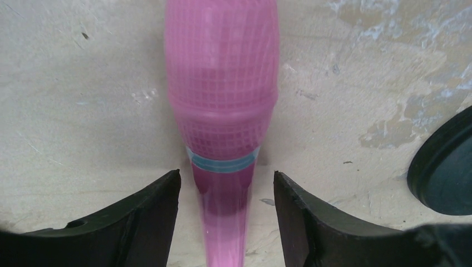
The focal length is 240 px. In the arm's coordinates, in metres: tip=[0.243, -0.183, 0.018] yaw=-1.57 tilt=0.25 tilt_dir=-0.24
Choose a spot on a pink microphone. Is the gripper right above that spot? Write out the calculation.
Pink microphone: pixel (221, 31)
Where the gripper would land: (226, 174)
Offset right in the image: about -0.001 m
Offset up in the image: about 0.087 m
Image right, in the arm's axes = (cos(yaw), sin(yaw)) = (cos(-1.57), sin(-1.57)) = (0.001, -1.000)
Image up, in the arm's axes = (-sin(yaw), cos(yaw)) = (1.000, 0.001)
Move = offset right * image right + offset up * image up = -0.001 * (0.001, -1.000) + 0.087 * (1.000, 0.001) = (0.087, 0.001) m
Goal = tip + move = (0.243, -0.183) + (0.087, 0.001) = (0.330, -0.182) m
Distance to move = sqrt(0.087^2 + 0.001^2) = 0.087 m
Lined up (within 0.02 m)? 0.087 >= 0.02, so no
